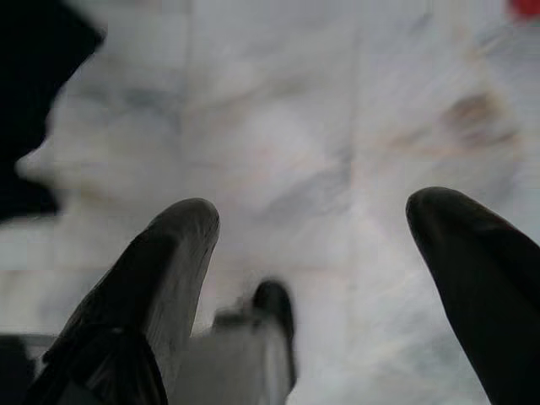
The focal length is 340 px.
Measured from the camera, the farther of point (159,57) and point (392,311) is point (159,57).
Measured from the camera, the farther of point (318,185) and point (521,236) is point (318,185).
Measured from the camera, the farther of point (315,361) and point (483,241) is point (315,361).
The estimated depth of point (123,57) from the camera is 847 mm.
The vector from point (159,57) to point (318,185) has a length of 524 mm.
